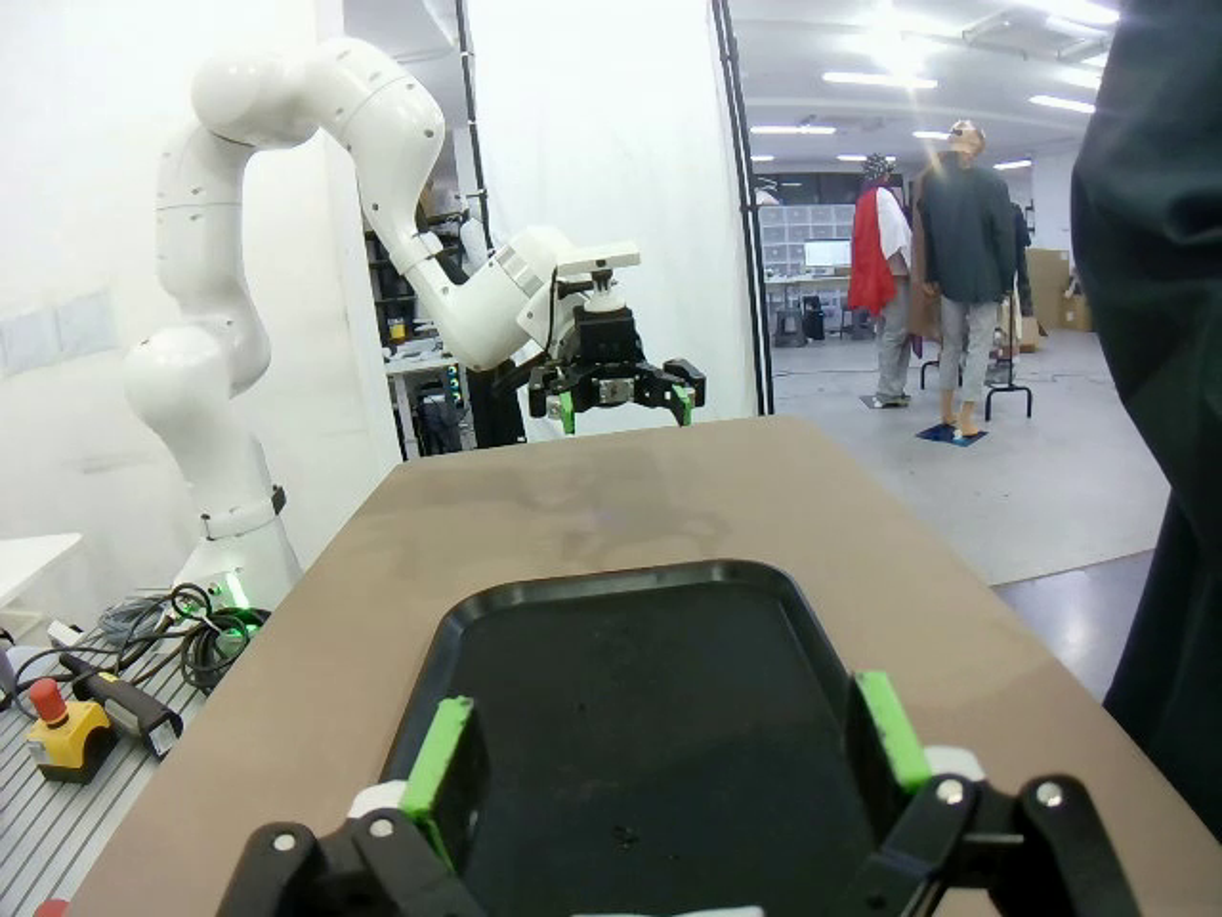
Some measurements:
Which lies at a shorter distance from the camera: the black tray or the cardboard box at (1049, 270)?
The black tray.
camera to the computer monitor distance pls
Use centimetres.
567.8 cm.
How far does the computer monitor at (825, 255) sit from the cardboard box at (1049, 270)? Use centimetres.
283.0 cm.
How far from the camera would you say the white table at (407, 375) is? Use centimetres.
296.1 cm.
